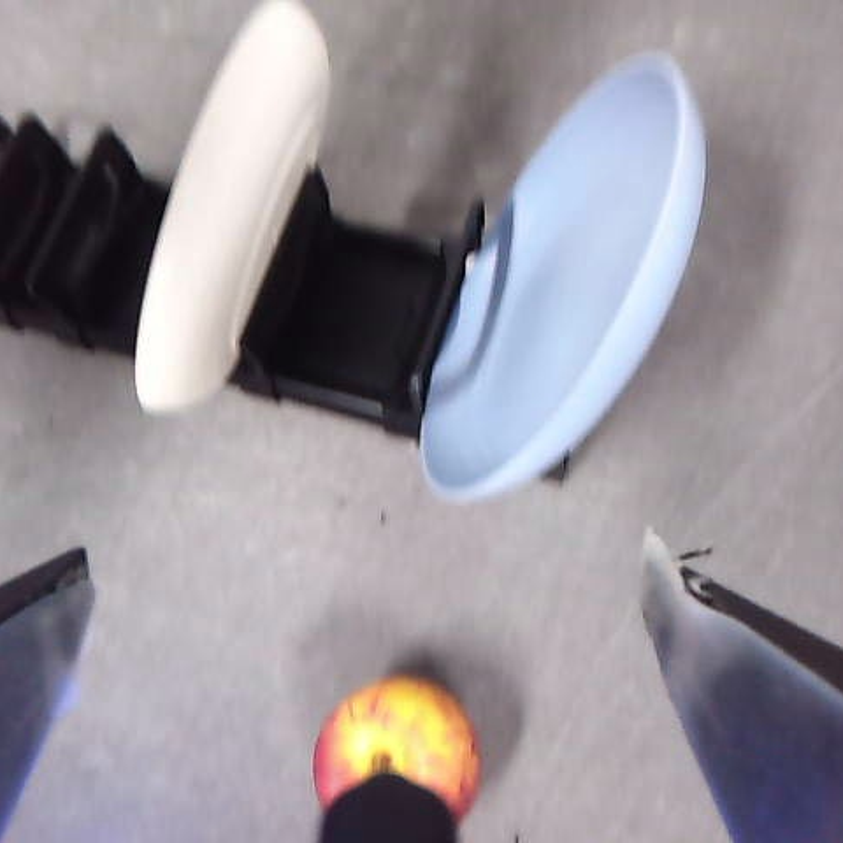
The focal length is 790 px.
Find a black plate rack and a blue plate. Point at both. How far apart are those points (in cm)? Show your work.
Black plate rack: at (346, 325), depth: about 45.3 cm
Blue plate: at (573, 280), depth: about 35.6 cm
Gap in the image plane: about 10.6 cm
Depth gap = 45.3 - 35.6 = 9.7 cm
Total distance = sqrt(gap in the image plane^2 + depth gap^2) = sqrt(10.6^2 + 9.7^2) = 14.4 cm
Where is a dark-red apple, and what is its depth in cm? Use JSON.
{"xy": [396, 740], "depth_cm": 33.1}
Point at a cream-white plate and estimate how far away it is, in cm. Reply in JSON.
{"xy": [236, 202], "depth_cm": 29.7}
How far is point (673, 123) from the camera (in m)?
0.28
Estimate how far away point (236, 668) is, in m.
0.09
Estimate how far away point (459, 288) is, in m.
0.42
